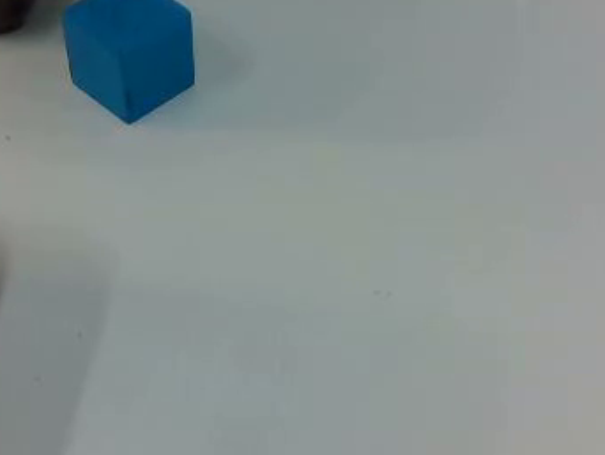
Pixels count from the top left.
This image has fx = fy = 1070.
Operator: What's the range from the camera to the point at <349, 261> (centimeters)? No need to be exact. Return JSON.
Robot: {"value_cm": 51}
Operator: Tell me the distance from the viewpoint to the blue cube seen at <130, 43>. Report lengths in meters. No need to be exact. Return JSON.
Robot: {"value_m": 0.54}
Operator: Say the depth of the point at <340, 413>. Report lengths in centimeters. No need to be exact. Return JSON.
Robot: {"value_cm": 45}
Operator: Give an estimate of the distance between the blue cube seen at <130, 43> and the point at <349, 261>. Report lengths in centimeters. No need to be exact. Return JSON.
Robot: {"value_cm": 16}
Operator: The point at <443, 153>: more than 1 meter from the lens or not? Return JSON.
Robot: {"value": false}
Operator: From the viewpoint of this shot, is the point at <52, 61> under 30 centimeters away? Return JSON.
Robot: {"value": false}
